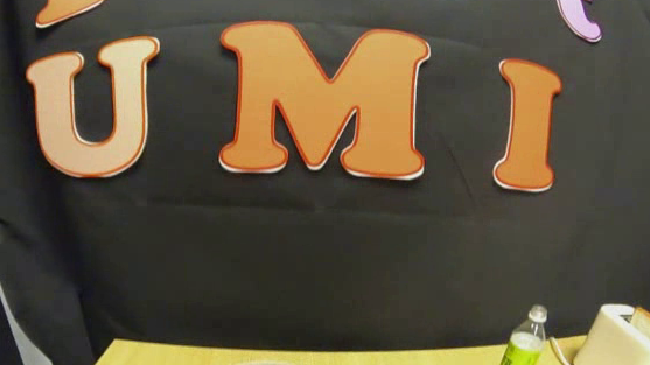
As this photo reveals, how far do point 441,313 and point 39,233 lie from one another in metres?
0.98

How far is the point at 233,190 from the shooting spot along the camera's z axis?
671 mm

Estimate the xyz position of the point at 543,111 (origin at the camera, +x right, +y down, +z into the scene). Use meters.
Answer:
(0.469, -0.198, 0.694)

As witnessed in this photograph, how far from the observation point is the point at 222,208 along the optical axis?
0.68 metres

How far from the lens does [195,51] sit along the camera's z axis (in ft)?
2.05

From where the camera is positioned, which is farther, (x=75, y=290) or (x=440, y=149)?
(x=75, y=290)

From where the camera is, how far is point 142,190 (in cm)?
66.4

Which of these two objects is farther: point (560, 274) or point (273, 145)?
point (560, 274)

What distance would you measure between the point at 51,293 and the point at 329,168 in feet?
2.62

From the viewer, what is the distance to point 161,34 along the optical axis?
0.62 m

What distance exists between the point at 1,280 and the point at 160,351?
50.2 centimetres

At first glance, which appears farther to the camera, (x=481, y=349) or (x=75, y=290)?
(x=75, y=290)

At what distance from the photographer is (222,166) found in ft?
2.16

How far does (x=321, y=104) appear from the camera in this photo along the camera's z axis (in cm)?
65.4

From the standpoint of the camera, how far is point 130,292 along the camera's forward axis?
70.9 cm

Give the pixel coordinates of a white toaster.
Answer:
(630, 358)

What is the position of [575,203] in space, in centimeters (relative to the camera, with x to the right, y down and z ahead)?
(58.4, 1.4, 72.5)

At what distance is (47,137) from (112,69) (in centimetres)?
22.5
